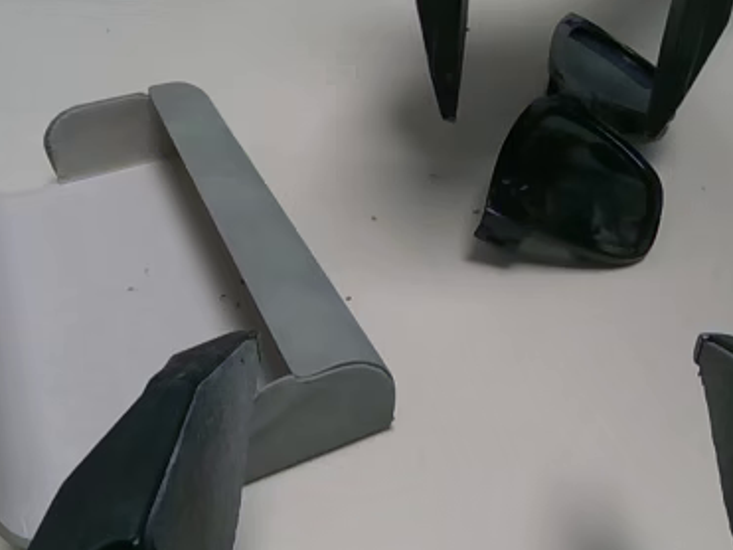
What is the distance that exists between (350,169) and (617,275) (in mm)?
107

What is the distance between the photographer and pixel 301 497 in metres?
0.173

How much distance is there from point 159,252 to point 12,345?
2.06 inches

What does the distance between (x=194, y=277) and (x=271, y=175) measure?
63 millimetres

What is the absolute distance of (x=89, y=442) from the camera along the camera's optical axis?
18.8 centimetres

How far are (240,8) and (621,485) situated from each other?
34.5 centimetres

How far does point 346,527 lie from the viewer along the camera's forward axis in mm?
166

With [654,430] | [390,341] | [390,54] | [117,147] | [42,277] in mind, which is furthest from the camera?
[390,54]

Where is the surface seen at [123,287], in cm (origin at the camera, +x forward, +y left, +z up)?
(23.8, 7.2, -0.4)

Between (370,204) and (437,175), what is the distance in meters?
0.030

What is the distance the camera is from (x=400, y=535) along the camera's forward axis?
0.163 m

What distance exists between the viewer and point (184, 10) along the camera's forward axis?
43.2cm

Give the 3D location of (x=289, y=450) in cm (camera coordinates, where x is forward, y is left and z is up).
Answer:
(17.5, 1.7, -3.9)

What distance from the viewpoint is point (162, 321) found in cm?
22.3

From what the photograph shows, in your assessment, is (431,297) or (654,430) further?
(431,297)

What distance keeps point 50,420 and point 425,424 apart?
0.092 m

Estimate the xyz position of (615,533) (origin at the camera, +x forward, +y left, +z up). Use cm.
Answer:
(15.9, -5.3, -5.5)

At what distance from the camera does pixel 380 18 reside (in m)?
0.404

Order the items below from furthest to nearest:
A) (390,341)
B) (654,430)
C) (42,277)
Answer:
(42,277)
(390,341)
(654,430)

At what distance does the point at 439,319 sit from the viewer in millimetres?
217

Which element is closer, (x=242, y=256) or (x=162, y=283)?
(x=242, y=256)

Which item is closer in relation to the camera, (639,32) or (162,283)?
(162,283)

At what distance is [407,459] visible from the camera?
17.9 cm
